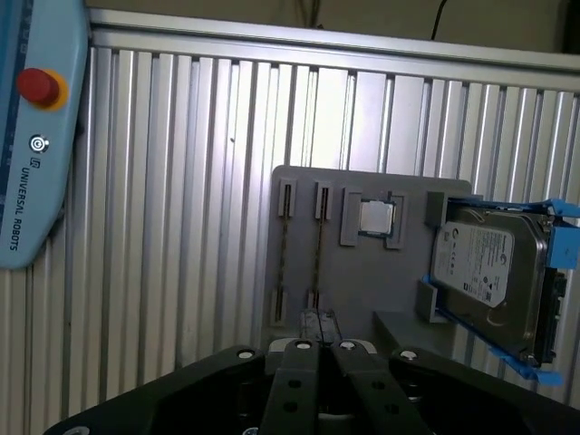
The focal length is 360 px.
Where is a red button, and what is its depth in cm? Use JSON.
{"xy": [37, 86], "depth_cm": 30.4}
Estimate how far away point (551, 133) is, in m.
0.373
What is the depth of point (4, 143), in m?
0.331
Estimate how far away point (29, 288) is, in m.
0.379
